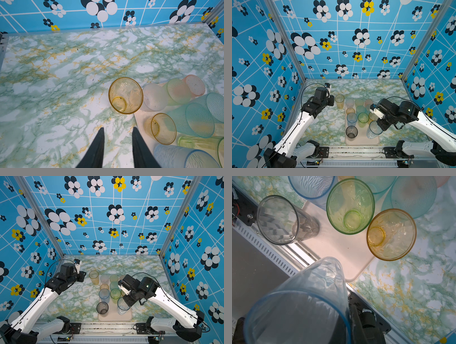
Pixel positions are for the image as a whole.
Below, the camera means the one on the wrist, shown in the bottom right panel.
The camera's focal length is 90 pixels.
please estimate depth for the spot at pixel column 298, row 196 0.297 metres
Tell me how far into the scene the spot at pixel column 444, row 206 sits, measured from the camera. 0.260 metres
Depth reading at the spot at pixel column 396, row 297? 0.333 metres
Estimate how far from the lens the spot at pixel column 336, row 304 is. 0.086 metres
